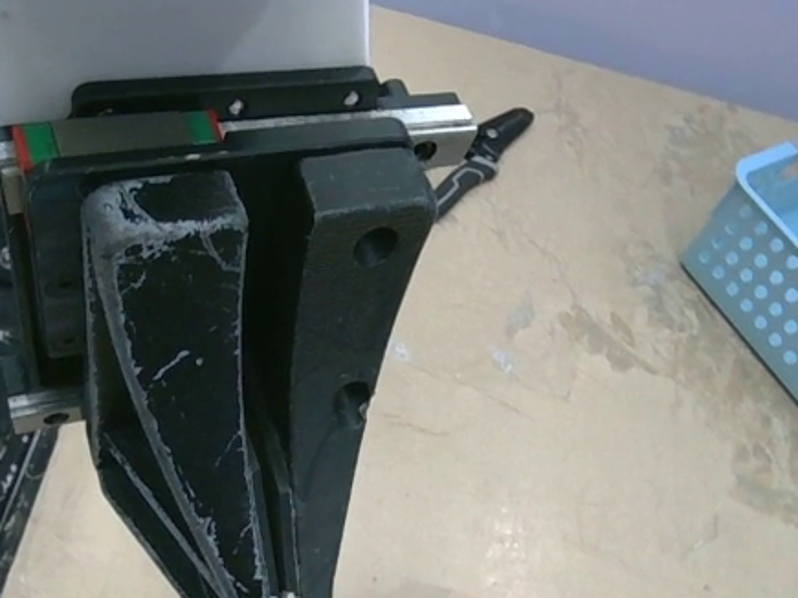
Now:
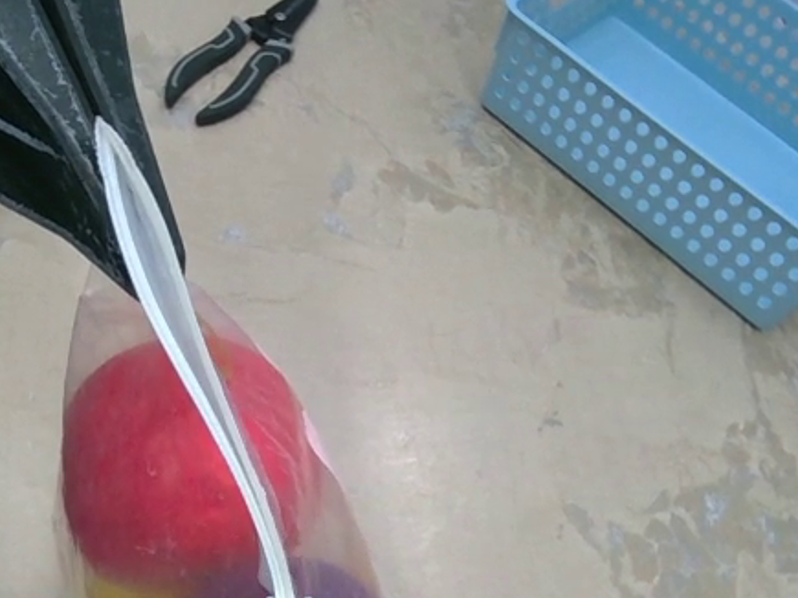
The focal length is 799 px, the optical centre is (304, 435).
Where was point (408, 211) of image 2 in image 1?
[581, 363]
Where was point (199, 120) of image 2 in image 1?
hidden
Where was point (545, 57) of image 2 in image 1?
[765, 237]
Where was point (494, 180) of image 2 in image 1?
[678, 347]
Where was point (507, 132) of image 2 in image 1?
[701, 298]
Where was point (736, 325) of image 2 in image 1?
out of view
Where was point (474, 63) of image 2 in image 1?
[680, 216]
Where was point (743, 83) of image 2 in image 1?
out of view
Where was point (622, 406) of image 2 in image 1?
out of view
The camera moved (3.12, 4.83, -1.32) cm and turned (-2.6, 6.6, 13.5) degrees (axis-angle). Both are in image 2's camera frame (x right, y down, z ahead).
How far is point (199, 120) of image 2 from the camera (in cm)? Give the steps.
In image 1: hidden, so can't triangulate
Estimated depth ≈ 55.0 cm
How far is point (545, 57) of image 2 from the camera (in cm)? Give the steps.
In image 1: (765, 237)
Lens distortion: small
Corrected for the turn = (765, 237) rotated by (2.6, -6.6, -13.5) degrees = (597, 122)
Shift in y = 122 − 57 = 65 px
Pixels from centre = 122 − 435 = -313 px
Depth = (focal length × move down − pixels from centre × move ahead) ÷ shift = (799 × 4.83 − (-313) × (-1.32)) ÷ 65 = (3859.17 − 413.16) ÷ 65 = 3446.01 ÷ 65 = 53.0 cm
